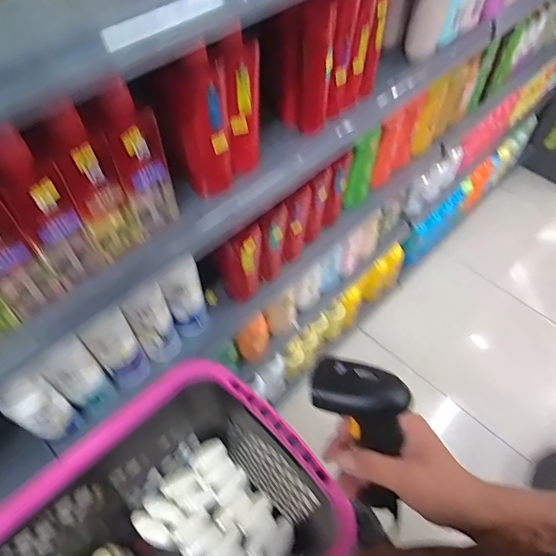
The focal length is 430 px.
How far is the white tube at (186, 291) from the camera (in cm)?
82.6
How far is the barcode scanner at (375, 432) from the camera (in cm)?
42.1
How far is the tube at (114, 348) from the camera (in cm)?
76.2
